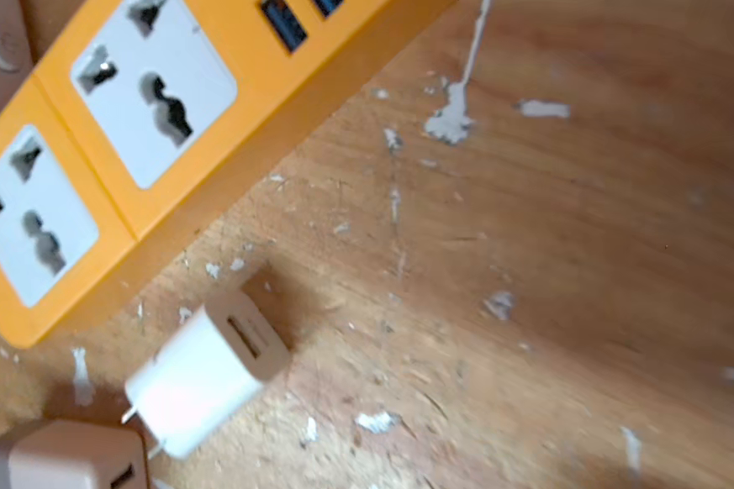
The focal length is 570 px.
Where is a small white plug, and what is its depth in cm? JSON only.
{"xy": [205, 371], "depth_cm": 14.3}
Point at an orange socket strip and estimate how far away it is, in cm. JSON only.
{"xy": [200, 60], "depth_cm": 12.5}
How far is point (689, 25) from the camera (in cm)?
11.6
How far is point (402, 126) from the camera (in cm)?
14.0
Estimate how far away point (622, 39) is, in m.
0.120
